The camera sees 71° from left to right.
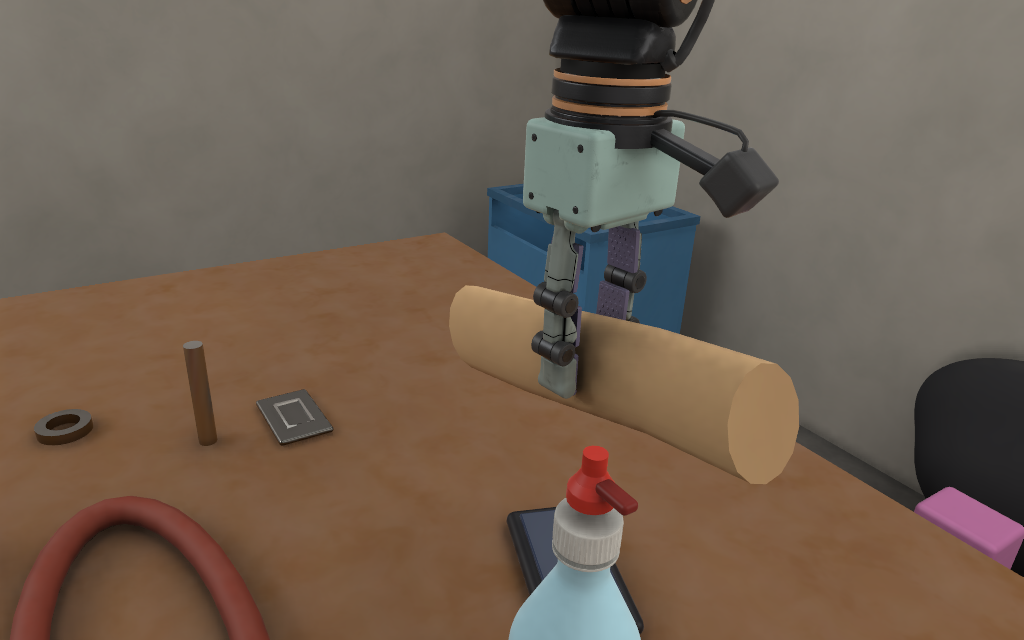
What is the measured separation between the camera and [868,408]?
2.02 meters

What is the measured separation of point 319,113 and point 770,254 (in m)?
1.54

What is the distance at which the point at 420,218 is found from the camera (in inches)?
109.75

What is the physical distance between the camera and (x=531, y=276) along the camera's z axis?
7.589 ft

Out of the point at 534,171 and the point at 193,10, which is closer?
the point at 534,171

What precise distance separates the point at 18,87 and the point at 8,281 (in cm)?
56.1

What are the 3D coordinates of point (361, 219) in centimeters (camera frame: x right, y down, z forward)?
(-55.6, -37.1, 265.5)

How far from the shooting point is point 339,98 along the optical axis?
8.022 feet

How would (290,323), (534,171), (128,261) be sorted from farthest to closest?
(128,261) > (290,323) > (534,171)

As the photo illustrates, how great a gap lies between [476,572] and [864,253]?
1758 millimetres

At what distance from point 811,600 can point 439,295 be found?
0.62 metres

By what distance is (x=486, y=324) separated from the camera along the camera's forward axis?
1.667ft

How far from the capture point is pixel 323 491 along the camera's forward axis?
1.994 feet

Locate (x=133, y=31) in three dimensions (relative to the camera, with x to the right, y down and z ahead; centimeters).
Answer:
(-108.2, -82.5, 205.6)

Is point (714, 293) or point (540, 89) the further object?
point (540, 89)

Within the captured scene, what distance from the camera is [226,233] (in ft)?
7.90

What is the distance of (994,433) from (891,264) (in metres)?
0.49

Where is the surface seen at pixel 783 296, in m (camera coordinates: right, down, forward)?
(0.828, -0.072, 2.193)

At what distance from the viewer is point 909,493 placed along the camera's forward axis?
1942 mm

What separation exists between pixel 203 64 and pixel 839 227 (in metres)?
1.93

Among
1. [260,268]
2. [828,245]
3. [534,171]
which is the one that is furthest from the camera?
[828,245]

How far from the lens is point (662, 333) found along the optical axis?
15.81 inches

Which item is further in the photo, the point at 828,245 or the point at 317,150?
the point at 317,150
